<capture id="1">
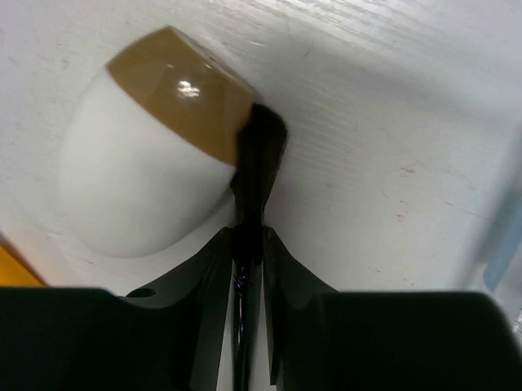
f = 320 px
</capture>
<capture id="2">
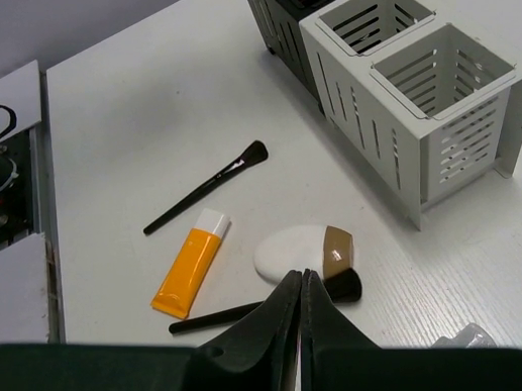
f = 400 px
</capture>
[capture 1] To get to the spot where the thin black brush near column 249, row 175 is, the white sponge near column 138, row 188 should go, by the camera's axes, 0.040 m to the right, 0.005 m up and 0.007 m forward.
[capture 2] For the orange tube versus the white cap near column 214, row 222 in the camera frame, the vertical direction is down.
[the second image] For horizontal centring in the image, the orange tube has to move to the right.
